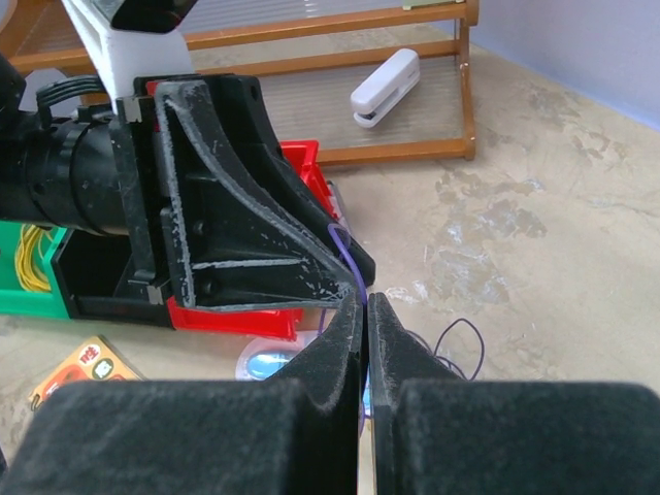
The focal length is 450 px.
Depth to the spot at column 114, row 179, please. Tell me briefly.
Its depth is about 203 mm.
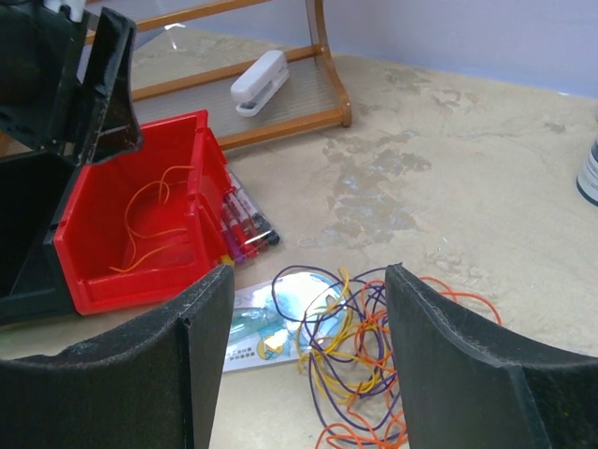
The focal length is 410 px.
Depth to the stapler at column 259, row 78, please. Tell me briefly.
Its depth is about 506 mm.
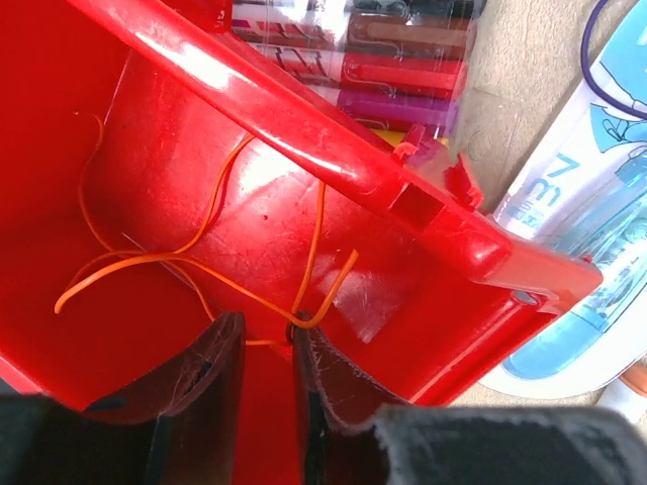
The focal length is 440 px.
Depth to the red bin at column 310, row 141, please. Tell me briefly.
Its depth is about 78 mm.
